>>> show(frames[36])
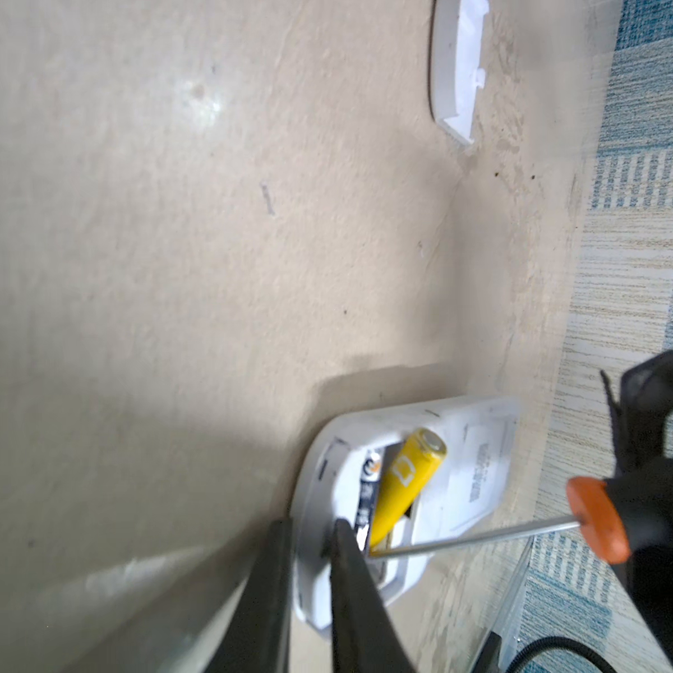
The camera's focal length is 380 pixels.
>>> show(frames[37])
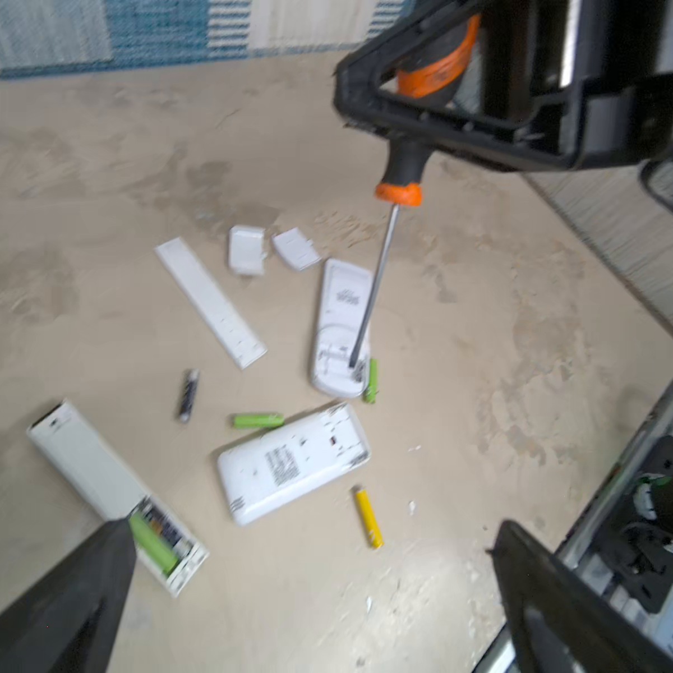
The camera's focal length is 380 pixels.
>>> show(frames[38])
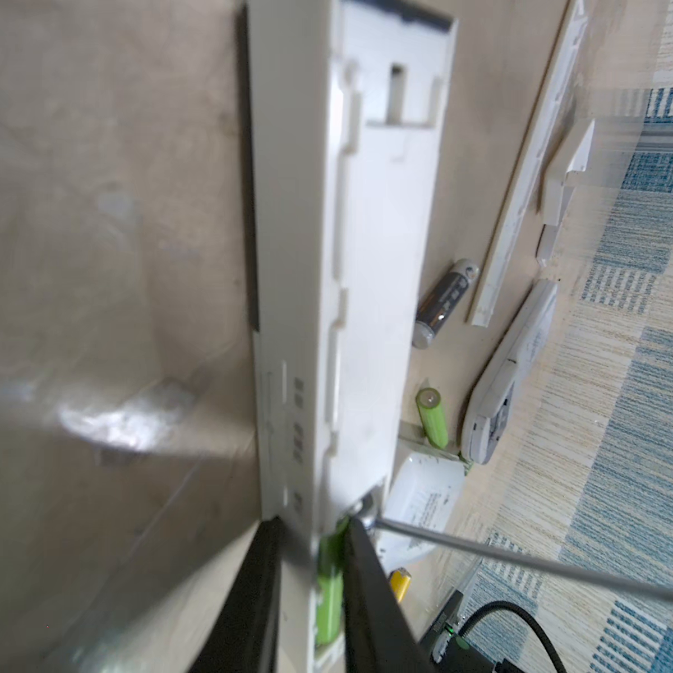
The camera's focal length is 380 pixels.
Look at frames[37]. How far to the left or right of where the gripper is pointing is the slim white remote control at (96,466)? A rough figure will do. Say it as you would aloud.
left one hundred forty-seven millimetres
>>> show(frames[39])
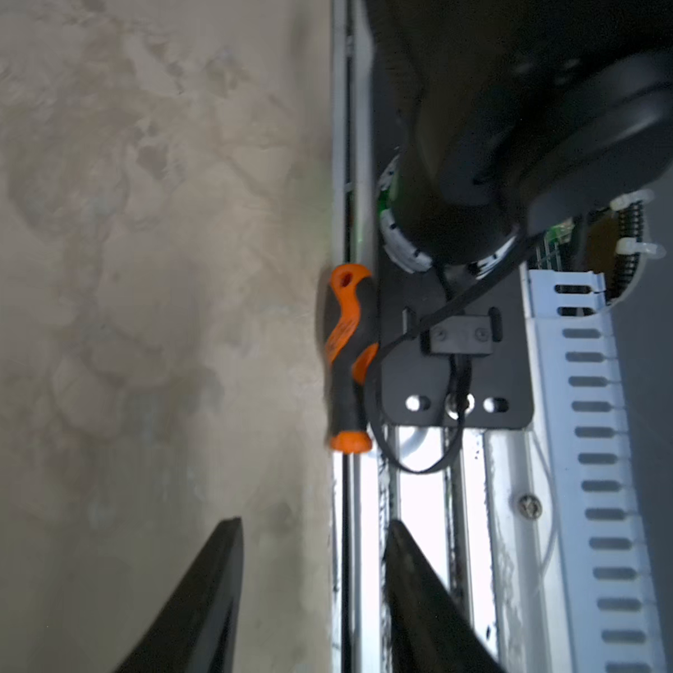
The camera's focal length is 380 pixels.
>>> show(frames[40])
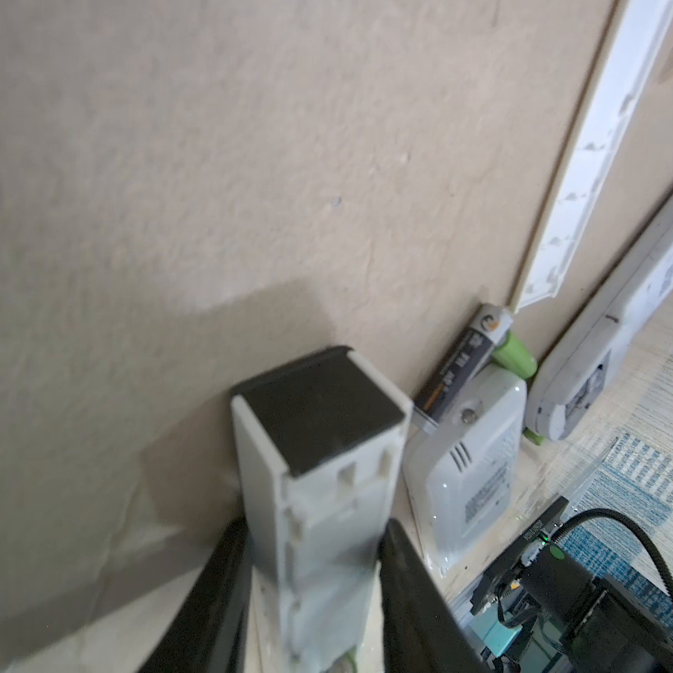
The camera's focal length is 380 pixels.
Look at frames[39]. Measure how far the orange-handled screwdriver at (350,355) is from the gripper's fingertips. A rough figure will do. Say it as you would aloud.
eighty-seven millimetres
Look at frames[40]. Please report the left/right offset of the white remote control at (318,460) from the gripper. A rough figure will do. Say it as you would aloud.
right two millimetres
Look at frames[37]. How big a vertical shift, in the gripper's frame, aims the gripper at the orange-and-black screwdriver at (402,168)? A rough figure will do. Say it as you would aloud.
up seventy-three millimetres
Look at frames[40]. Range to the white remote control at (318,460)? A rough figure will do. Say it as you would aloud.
sixty-two millimetres
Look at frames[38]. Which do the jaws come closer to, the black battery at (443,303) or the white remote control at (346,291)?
the white remote control
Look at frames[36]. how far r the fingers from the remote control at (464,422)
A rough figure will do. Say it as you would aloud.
sixty-eight millimetres
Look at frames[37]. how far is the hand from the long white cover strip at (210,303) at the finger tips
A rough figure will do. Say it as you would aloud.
three hundred two millimetres
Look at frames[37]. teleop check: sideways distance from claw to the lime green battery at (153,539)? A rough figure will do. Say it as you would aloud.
left one hundred four millimetres
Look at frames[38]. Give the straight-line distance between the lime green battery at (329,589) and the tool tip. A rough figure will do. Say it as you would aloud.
eleven millimetres
